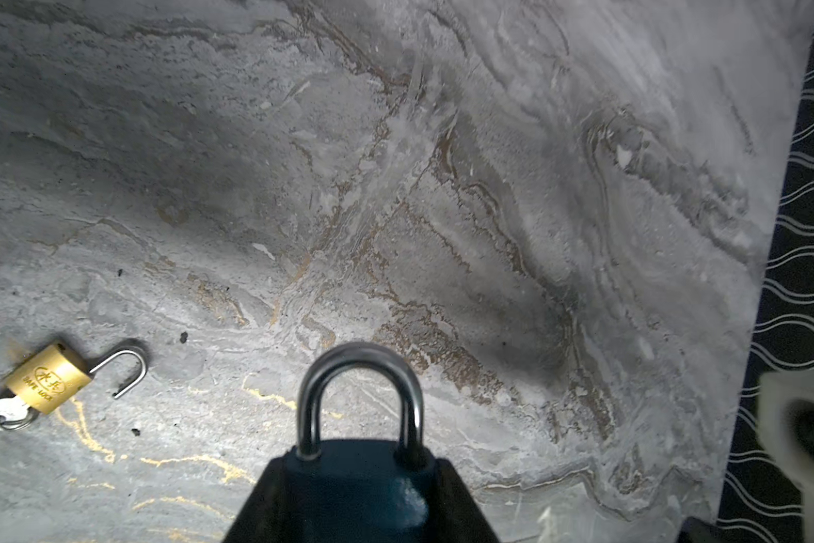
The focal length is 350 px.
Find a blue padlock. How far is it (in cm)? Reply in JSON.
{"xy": [358, 484], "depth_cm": 8.0}
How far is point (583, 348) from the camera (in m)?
0.314
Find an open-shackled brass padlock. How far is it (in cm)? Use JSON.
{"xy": [49, 378], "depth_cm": 16.4}
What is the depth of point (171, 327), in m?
0.192
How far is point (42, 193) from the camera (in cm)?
16.7
